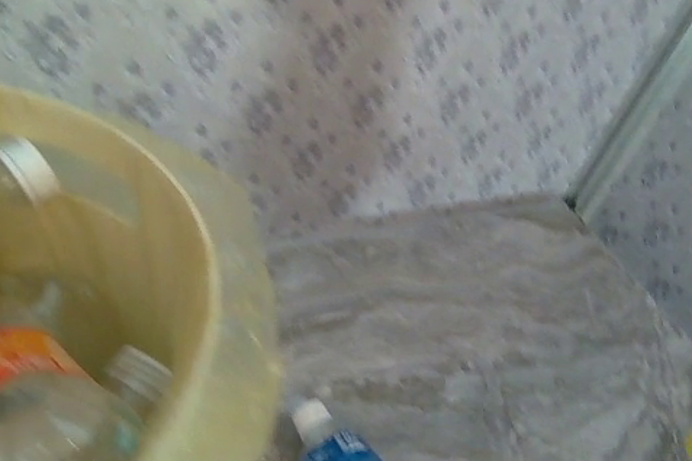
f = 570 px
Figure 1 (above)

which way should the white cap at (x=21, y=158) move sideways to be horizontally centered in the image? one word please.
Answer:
Right.
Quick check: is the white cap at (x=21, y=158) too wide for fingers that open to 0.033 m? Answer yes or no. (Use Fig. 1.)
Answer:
No.
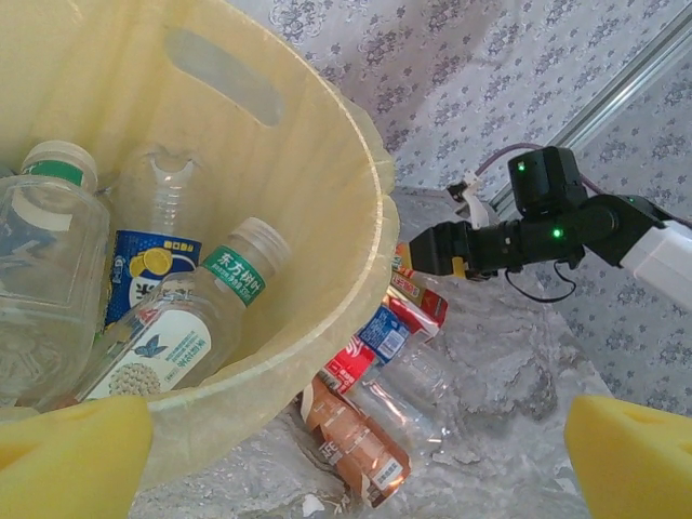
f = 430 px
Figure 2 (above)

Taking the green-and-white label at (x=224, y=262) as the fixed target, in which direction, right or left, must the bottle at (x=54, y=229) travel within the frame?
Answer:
Right.
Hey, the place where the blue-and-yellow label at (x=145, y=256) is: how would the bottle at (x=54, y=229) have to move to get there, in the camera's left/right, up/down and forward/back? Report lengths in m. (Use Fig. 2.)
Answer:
Right: 0.018 m / down: 0.013 m / forward: 0.060 m.
